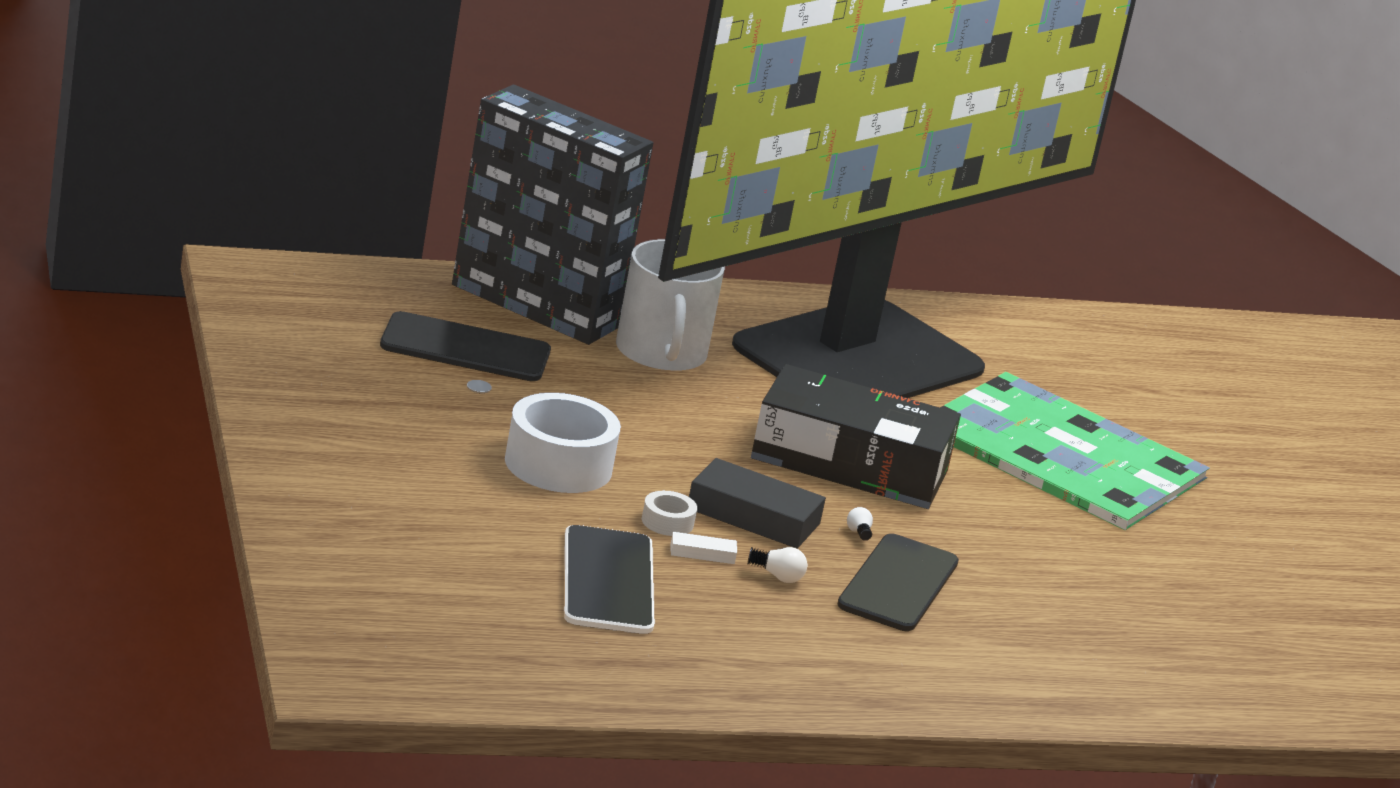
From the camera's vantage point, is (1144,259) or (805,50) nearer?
(805,50)

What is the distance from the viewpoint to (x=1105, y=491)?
3.447 metres

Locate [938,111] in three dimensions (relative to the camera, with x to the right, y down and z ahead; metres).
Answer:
(0.230, -0.272, 3.530)

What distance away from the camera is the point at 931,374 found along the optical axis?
360.6 centimetres

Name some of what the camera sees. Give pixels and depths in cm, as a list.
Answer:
- book [1070, 451]: 350.7 cm

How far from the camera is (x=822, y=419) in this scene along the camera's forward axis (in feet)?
11.058

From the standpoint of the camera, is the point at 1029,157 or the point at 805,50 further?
the point at 1029,157

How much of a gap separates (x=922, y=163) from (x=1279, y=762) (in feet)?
2.434

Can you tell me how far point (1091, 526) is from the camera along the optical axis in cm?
340.6

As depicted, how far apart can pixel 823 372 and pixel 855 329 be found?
0.072 m

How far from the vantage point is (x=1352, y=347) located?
3.857 m

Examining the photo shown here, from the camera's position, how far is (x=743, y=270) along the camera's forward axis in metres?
5.710

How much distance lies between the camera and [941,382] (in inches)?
141.64

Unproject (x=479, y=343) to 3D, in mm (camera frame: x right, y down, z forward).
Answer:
(-211, -48, 3500)

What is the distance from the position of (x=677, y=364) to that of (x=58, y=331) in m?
1.834

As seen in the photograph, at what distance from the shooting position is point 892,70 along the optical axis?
3.451m

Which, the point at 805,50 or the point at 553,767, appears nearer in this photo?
the point at 805,50

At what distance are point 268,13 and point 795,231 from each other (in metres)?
1.828
